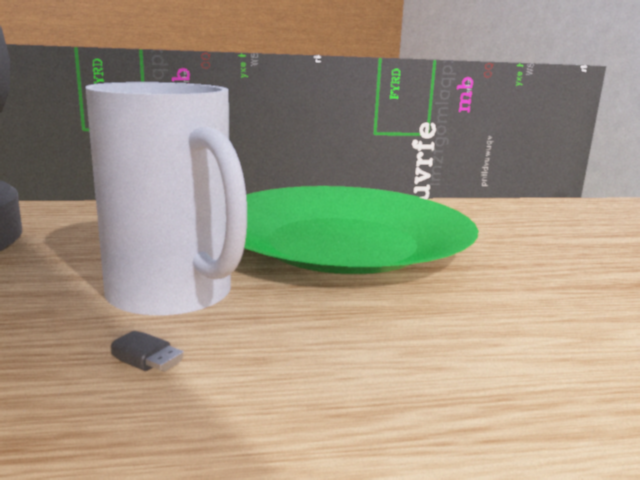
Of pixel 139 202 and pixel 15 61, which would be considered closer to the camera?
pixel 139 202

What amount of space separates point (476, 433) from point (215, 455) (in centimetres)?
9.8

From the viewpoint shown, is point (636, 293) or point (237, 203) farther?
point (636, 293)

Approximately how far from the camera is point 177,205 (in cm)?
28.6

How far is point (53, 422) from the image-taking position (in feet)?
0.710

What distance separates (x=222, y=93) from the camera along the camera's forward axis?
0.955 ft

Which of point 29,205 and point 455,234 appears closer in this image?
point 455,234

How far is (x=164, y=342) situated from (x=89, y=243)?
17.4 centimetres

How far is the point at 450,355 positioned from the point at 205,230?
13.8 cm

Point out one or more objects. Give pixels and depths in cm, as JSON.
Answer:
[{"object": "plug", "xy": [145, 351], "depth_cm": 25.0}]

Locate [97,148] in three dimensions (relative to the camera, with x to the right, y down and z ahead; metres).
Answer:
(-0.109, -0.045, 0.284)

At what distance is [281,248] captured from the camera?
394 millimetres

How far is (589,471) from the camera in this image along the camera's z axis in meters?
0.203

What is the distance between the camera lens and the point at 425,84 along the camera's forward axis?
731 millimetres

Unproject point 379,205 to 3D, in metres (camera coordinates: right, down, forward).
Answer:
(0.049, -0.028, 0.476)

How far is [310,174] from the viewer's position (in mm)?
745

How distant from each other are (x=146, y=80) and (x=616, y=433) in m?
0.611

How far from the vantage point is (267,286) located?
1.125 ft
